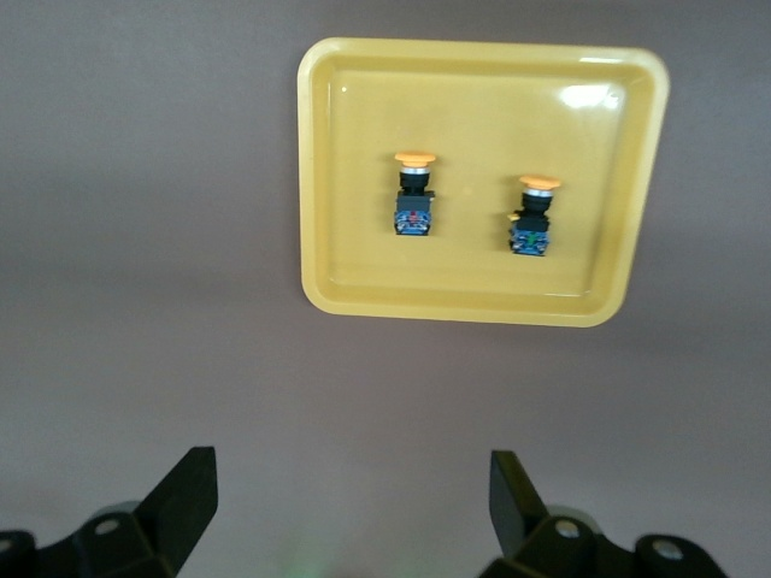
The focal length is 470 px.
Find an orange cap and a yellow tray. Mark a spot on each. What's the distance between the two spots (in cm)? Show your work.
Orange cap: at (411, 159), depth: about 43.6 cm
Yellow tray: at (501, 111), depth: about 44.9 cm
Difference across the image: about 10.2 cm
Depth difference = 44.9 - 43.6 = 1.3 cm
Distance = sqrt(difference across the image^2 + depth difference^2) = sqrt(10.2^2 + 1.3^2) = 10.3 cm
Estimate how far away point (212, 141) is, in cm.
47.0
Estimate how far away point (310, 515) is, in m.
0.621
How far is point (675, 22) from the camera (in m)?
0.416
